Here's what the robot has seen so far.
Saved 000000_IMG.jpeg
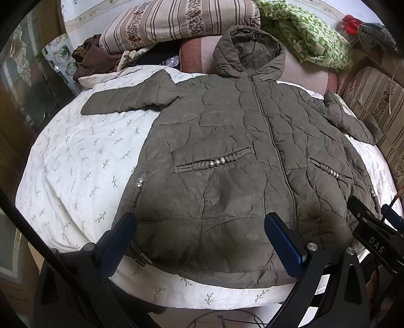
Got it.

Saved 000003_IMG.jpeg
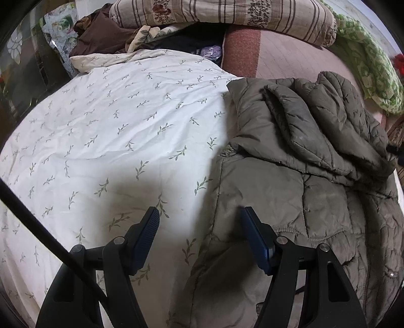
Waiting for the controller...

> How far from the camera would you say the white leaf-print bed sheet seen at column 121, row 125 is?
220 mm
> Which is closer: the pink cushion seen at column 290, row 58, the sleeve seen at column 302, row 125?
The sleeve
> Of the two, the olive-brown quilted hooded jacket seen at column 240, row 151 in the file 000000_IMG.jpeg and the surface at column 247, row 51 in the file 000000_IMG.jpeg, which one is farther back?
The surface at column 247, row 51 in the file 000000_IMG.jpeg
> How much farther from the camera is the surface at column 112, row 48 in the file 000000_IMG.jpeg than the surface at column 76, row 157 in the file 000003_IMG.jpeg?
319 mm
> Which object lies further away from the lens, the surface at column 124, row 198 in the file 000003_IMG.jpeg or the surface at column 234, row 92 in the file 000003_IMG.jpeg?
The surface at column 234, row 92 in the file 000003_IMG.jpeg
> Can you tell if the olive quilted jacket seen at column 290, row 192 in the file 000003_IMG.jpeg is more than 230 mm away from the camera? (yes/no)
No
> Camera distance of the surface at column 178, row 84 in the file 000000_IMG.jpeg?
456 mm
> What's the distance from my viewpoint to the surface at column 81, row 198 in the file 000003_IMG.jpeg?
146 mm
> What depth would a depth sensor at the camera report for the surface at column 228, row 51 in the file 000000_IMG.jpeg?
417 mm
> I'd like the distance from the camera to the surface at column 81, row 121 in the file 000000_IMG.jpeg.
402 mm
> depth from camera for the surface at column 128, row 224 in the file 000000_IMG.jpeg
96 mm
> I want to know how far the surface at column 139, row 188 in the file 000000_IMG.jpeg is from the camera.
217 mm
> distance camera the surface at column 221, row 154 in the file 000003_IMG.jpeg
177 mm
